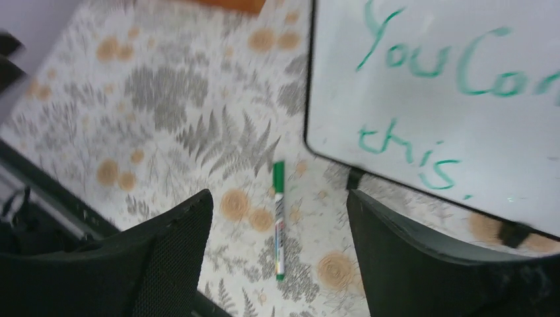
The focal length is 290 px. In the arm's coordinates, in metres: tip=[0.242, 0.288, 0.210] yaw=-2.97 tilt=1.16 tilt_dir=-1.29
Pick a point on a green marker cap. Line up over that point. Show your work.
Green marker cap: pixel (279, 165)
Spot straight below the gripper: (326, 221)
Gap right in the image ≈ -0.054 m
Gap up in the image ≈ 0.068 m
Image right, in the arm's axes = (cos(yaw), sin(yaw)) = (cos(-2.97), sin(-2.97)) = (-0.985, -0.171)
Image up, in the arm's axes = (-sin(yaw), cos(yaw)) = (0.171, -0.985)
Move = gap right · image right + gap up · image up = -0.054 · (-0.985, -0.171) + 0.068 · (0.171, -0.985) = (0.065, -0.058) m
New position = tip + move = (0.242, 0.288) + (0.065, -0.058) = (0.307, 0.230) m
Length of the move = √(0.065² + (-0.058)²) = 0.087 m
Lined up before the move (within 0.02 m)? 0.087 ≥ 0.02, so no
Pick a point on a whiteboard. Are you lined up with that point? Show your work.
Whiteboard: pixel (434, 104)
Spot straight below the gripper: (326, 221)
Gap right in the image ≈ 0.105 m
Gap up in the image ≈ 0.083 m
Image right, in the arm's axes = (cos(yaw), sin(yaw)) = (cos(-2.97), sin(-2.97)) = (-0.985, -0.171)
Image up, in the arm's axes = (-sin(yaw), cos(yaw)) = (0.171, -0.985)
Move = gap right · image right + gap up · image up = 0.105 · (-0.985, -0.171) + 0.083 · (0.171, -0.985) = (-0.089, -0.100) m
New position = tip + move = (0.242, 0.288) + (-0.089, -0.100) = (0.153, 0.188) m
Length of the move = √((-0.089)² + (-0.100)²) = 0.134 m
Lined up (within 0.02 m)? 0.134 ≥ 0.02, so no
